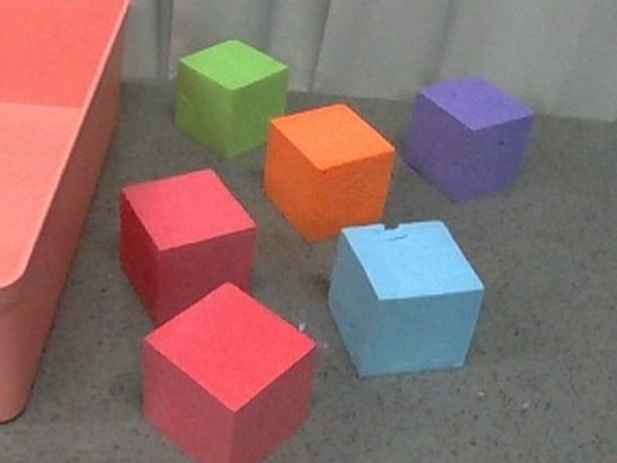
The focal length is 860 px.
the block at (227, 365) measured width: 83 mm.
